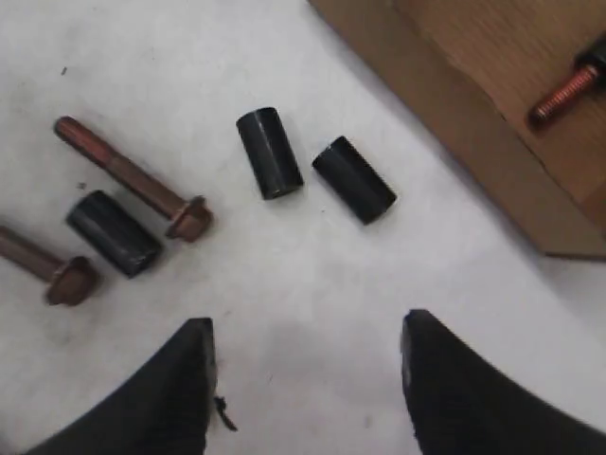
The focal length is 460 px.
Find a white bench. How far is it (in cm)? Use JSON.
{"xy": [285, 275], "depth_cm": 20.3}
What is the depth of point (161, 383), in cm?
8.5
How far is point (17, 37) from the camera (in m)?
0.220
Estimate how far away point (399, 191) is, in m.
0.206
